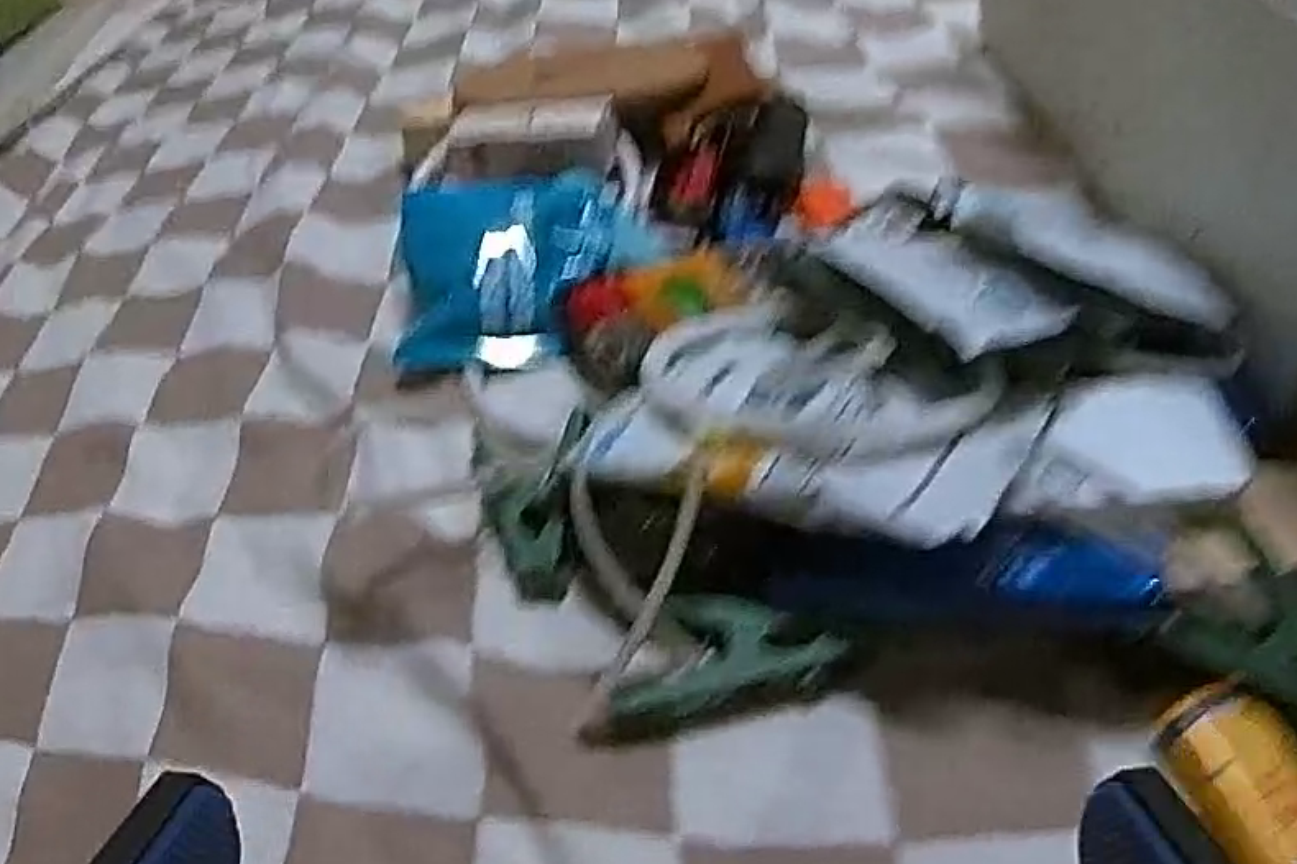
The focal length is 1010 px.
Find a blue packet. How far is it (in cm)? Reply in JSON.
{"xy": [491, 252], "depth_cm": 28.4}
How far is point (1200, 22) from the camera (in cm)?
19.8
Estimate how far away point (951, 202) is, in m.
0.28
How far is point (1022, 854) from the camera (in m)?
0.16
